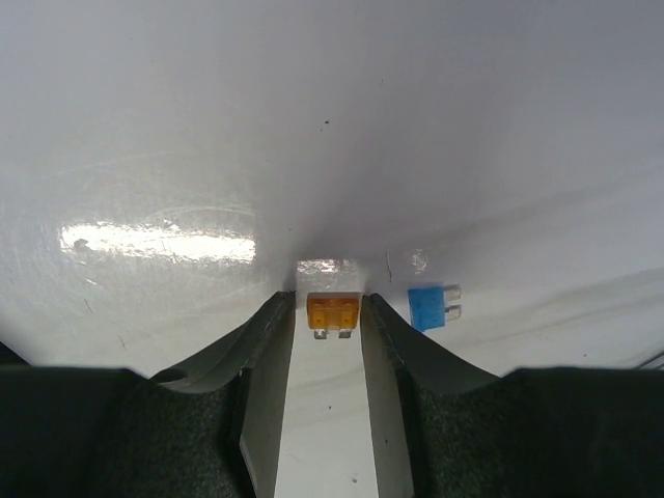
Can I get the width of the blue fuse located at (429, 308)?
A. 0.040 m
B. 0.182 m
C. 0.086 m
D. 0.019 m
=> D.
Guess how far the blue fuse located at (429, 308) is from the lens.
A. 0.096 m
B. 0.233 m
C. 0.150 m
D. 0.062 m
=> C.
